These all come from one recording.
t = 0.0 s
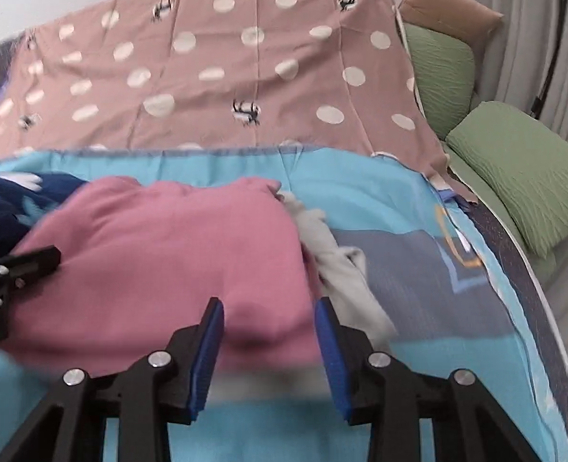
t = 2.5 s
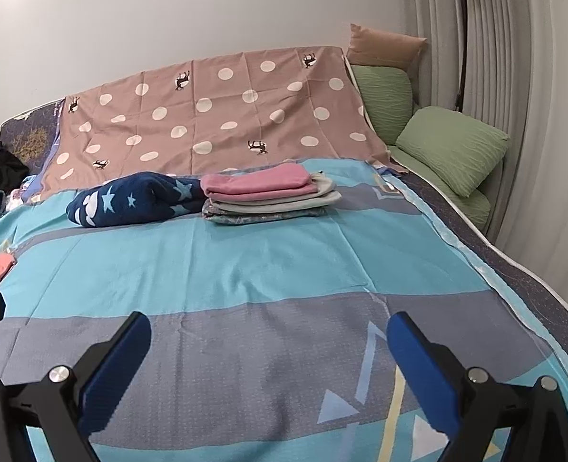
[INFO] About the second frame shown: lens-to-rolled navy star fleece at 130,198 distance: 19.7 inches
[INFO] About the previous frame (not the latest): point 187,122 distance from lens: 22.1 inches
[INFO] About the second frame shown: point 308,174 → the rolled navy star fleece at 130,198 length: 13.3 inches
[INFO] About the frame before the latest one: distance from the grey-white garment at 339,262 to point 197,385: 4.2 inches
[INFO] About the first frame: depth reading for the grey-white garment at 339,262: 6.2 inches
